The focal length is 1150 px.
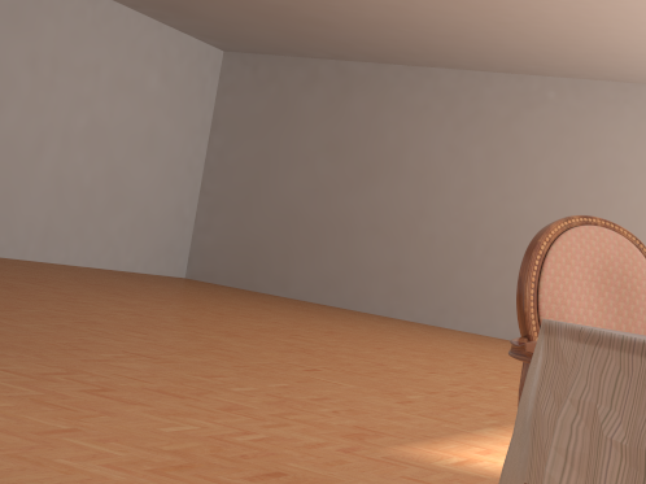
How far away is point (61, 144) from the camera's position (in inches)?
649

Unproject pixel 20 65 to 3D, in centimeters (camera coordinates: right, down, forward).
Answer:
(-411, -239, 1547)

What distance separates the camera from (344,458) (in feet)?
14.1

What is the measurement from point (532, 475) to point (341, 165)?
1678 centimetres

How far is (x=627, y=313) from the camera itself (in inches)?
109

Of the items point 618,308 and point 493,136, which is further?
point 493,136

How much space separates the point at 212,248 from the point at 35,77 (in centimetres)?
506

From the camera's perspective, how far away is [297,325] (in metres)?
12.0

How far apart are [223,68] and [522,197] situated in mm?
5826

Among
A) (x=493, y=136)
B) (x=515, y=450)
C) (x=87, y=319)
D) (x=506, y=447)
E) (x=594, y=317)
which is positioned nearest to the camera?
(x=515, y=450)

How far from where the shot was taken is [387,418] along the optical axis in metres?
5.68

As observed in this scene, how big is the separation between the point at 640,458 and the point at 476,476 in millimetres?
2655

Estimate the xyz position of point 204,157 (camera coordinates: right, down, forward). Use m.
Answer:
(-2.06, -1.46, 19.92)

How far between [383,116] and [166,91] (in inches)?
139

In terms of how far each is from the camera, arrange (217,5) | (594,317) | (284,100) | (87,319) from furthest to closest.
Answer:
1. (284,100)
2. (217,5)
3. (87,319)
4. (594,317)

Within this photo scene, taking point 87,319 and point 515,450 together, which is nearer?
point 515,450

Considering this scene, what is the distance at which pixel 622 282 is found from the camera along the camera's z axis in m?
2.76

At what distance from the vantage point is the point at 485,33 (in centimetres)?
1520

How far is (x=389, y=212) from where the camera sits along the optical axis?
18.4 metres

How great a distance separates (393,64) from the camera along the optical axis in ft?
60.8

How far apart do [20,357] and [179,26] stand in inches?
528

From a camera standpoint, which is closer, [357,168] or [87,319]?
[87,319]

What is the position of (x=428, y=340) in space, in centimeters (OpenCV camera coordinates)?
(122, 115, 1341)
